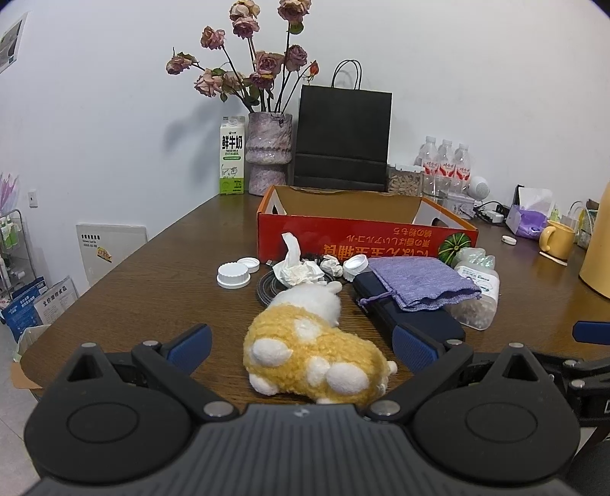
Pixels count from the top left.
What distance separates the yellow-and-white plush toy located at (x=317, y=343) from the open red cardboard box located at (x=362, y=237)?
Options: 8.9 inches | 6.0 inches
8.9 inches
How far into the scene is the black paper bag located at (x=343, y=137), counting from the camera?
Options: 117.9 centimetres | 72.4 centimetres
72.4 centimetres
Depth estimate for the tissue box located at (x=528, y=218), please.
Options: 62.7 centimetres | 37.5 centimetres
62.7 centimetres
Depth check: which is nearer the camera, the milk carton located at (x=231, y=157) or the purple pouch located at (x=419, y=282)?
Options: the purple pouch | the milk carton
the purple pouch
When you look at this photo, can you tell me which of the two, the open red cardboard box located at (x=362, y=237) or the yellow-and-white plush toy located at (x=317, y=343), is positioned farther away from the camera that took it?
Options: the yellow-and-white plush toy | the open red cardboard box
the open red cardboard box
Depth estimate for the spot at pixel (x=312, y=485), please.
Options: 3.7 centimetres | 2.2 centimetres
3.7 centimetres
